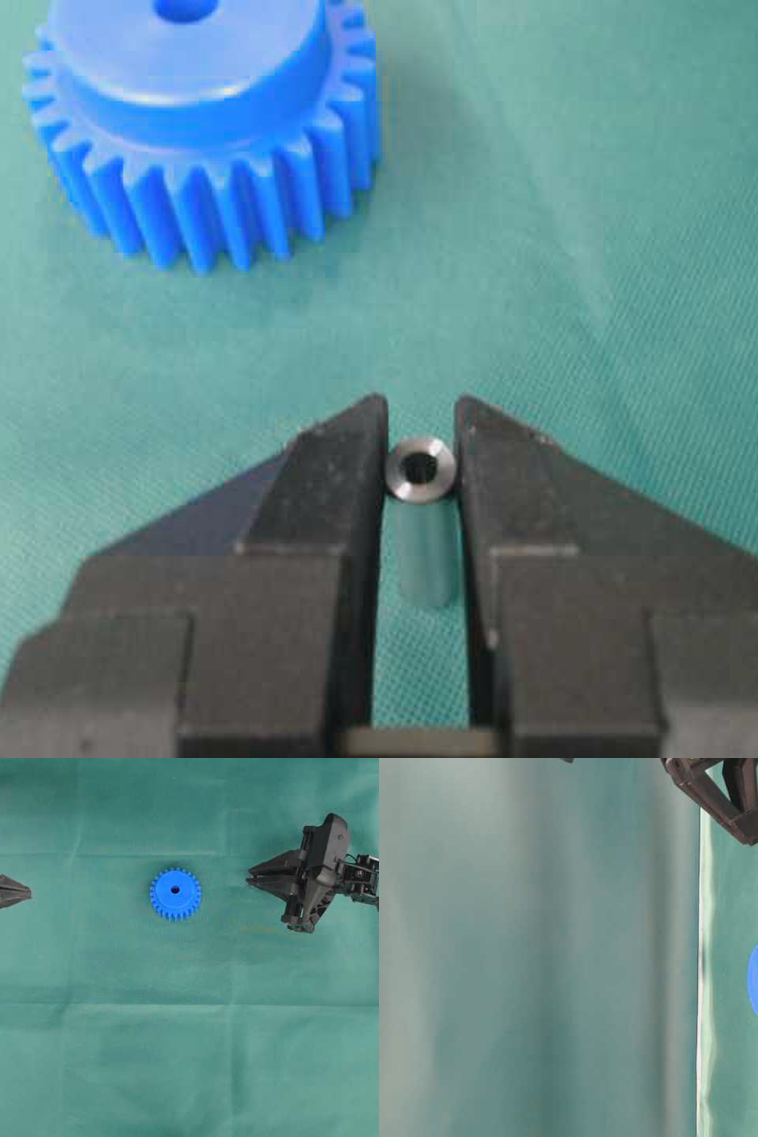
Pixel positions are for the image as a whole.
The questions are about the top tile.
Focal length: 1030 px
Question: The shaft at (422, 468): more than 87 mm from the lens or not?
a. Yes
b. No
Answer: a.

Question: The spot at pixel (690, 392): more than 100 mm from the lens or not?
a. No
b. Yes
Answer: b.

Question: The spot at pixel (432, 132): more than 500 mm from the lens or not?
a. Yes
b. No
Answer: b.

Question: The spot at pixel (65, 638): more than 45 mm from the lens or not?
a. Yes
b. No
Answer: a.

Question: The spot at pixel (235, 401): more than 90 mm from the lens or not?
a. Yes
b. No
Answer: a.

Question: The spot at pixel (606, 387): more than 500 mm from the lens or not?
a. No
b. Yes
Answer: a.

